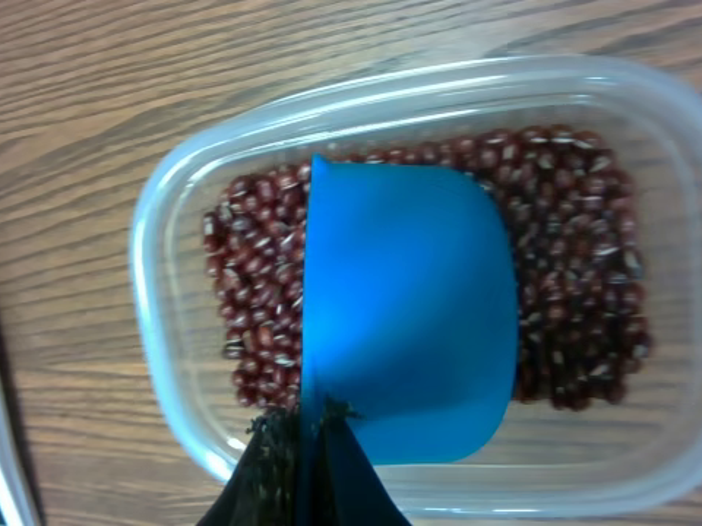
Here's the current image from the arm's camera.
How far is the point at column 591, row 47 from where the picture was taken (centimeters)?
17.2

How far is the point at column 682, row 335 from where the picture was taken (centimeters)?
18.3

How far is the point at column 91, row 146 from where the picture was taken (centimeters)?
21.5

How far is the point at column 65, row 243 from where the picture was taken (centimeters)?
22.7

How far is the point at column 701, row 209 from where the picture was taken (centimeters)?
17.5

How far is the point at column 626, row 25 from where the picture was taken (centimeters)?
16.9

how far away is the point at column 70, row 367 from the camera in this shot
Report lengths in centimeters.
24.0

